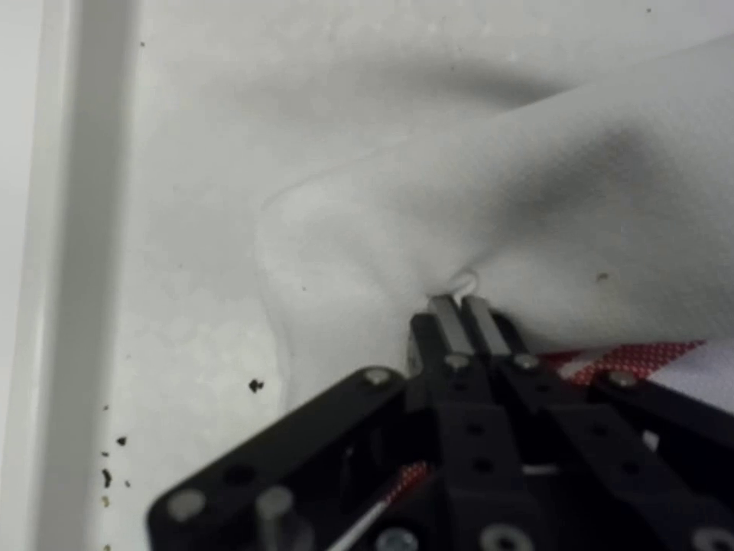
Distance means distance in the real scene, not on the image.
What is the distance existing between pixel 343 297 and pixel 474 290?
0.039 m

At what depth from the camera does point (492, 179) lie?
0.153 metres

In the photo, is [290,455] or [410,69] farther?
[410,69]

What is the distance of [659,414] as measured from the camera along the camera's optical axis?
0.112 meters

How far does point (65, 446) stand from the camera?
7.66 inches

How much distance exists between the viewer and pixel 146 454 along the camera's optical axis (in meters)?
0.196

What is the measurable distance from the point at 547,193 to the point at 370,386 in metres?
0.075

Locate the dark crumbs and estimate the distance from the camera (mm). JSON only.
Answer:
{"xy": [106, 478], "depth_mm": 199}

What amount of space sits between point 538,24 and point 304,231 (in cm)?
9.7

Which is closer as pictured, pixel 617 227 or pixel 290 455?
pixel 290 455

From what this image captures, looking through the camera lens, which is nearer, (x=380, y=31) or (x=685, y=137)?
(x=685, y=137)

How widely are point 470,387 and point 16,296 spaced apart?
17.5 cm

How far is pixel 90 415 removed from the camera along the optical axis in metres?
0.198

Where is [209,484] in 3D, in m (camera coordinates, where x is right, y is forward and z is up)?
(-0.025, 0.089, -0.033)

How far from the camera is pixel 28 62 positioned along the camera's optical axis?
20.2 centimetres

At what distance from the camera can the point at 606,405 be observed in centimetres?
11.9

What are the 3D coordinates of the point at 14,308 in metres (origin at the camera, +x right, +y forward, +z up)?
(-0.131, 0.206, -0.012)

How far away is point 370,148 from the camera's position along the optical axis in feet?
0.601
